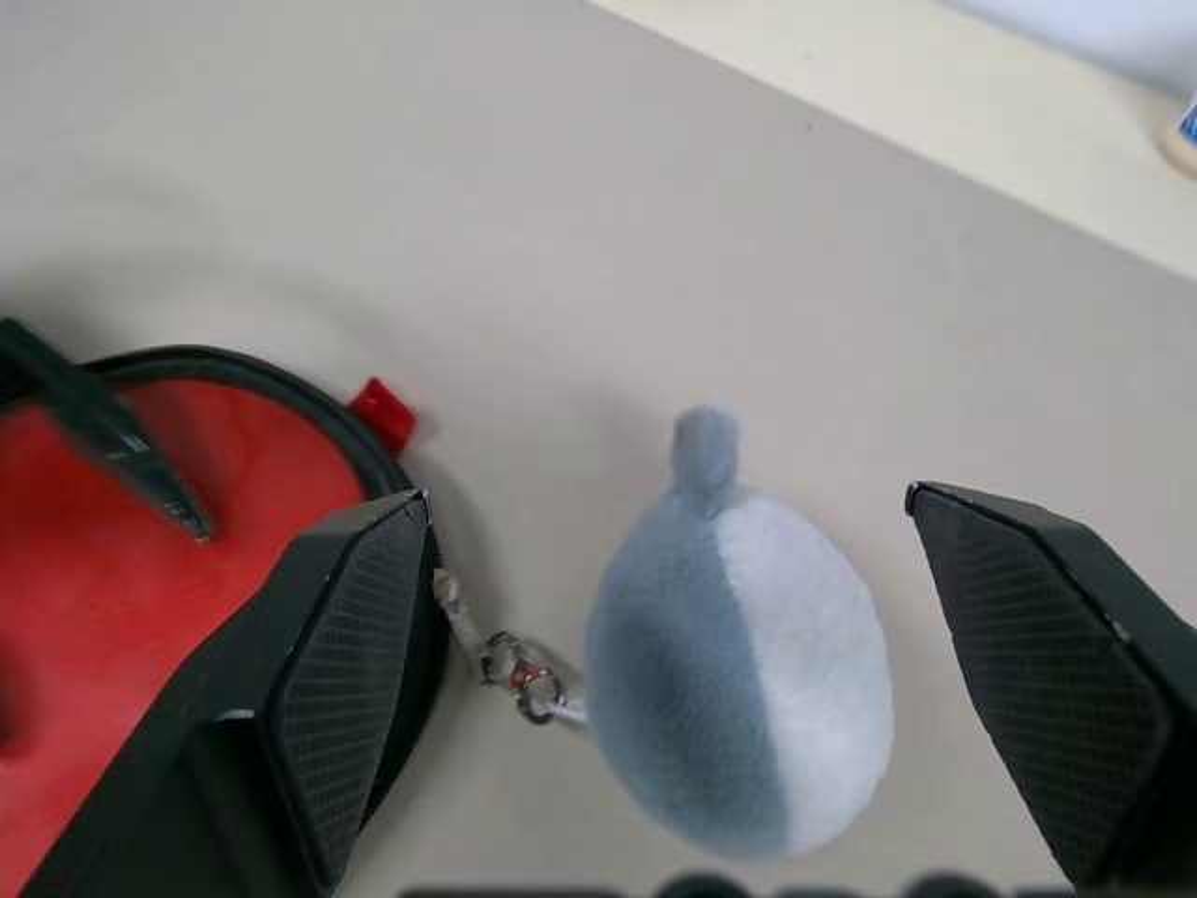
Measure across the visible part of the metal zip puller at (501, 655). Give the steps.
Physical span: about 1.4 cm
Opposite edges: (479, 680), (517, 639)
Apparent span = sqrt((517 - 479)^2 + (680 - 639)^2) = 56 px
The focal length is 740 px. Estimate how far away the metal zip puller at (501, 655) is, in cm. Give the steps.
Depth = focal length * physical span / apparent span = 740 * 1.4 / 56 = 18.5 cm
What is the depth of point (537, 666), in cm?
18.9
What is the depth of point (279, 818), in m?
0.063
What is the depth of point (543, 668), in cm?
18.8
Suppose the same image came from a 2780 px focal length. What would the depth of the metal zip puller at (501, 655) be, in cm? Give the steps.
Depth = focal length * physical span / apparent span = 2780 * 1.4 / 56 = 69.5 cm
